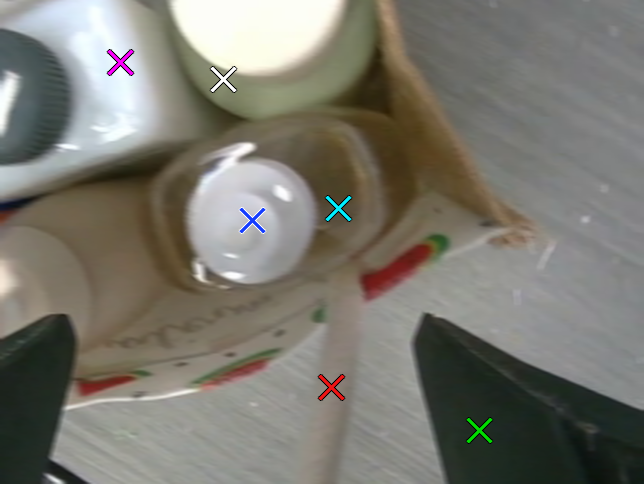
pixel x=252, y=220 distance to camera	135 millimeters
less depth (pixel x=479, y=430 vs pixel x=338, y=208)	Pixel x=479, y=430
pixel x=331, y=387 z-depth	152 millimeters
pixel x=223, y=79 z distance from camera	167 millimeters
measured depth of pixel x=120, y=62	153 millimeters
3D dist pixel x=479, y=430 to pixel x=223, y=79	112 millimeters
